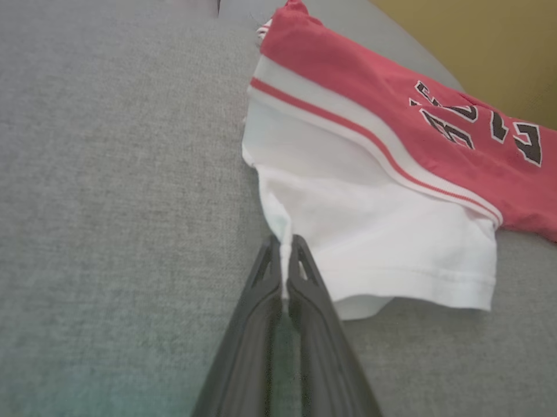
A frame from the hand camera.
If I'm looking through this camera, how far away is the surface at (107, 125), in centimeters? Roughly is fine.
12
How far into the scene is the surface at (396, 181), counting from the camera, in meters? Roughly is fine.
0.16
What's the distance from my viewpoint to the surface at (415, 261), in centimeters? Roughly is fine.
12
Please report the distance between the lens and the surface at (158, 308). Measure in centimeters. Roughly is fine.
9
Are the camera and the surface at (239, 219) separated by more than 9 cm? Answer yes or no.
yes
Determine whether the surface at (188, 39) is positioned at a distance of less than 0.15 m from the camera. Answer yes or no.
no
